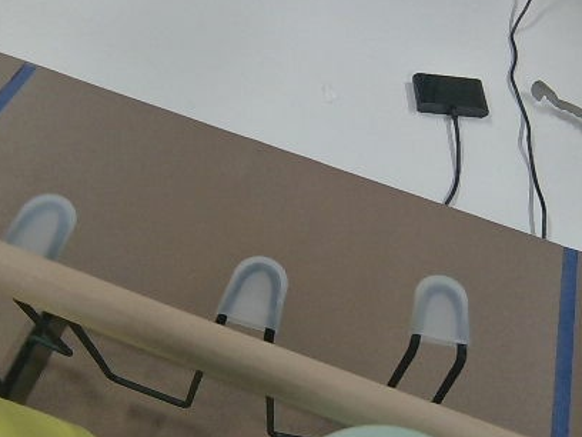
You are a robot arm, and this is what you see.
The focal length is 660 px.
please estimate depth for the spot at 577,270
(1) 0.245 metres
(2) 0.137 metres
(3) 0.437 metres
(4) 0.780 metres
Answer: 3
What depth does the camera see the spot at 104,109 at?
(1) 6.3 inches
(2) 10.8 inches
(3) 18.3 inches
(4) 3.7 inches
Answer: 3
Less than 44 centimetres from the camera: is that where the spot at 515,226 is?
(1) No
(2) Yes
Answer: 1
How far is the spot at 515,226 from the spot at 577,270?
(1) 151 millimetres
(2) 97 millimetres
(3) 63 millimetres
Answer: 1
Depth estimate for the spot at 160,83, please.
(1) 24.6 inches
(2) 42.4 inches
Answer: 1
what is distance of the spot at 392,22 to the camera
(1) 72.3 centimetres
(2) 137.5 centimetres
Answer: 1
